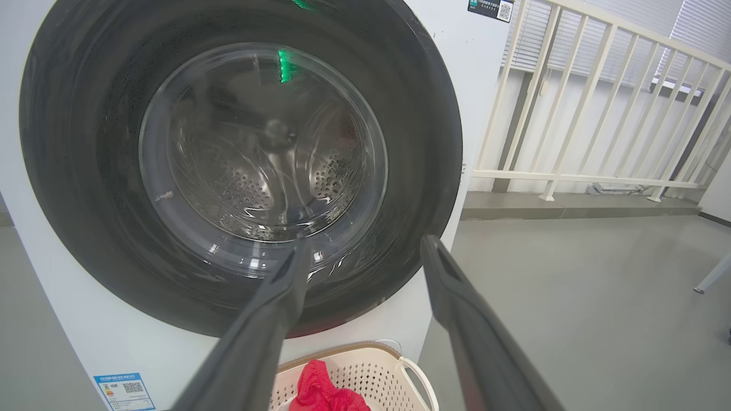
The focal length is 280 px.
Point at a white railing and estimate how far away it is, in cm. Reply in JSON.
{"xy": [635, 163], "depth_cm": 170.9}
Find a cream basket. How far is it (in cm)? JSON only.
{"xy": [366, 367], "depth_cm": 54.2}
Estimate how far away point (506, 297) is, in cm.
100.5
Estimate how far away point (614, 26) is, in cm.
126.2
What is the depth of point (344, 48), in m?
0.307
